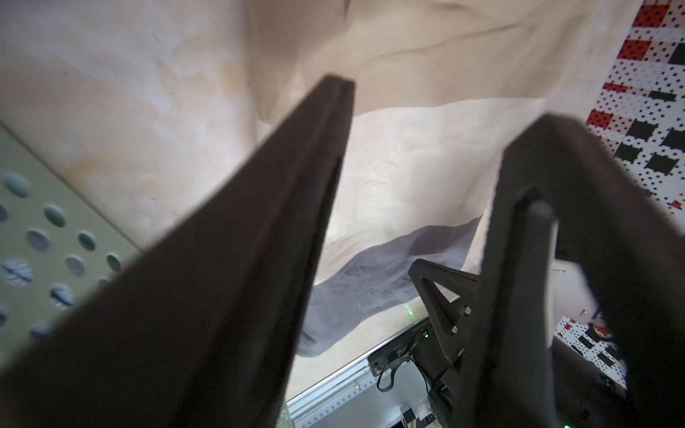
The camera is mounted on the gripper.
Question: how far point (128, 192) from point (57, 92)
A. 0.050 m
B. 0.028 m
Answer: A

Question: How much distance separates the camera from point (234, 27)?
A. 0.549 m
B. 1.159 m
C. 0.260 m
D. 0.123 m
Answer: D

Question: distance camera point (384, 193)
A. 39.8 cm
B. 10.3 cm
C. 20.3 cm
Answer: C

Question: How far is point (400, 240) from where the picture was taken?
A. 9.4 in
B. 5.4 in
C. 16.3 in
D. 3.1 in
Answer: A

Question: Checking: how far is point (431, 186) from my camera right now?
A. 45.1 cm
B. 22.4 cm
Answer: B

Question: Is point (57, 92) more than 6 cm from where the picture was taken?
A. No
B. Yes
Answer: B

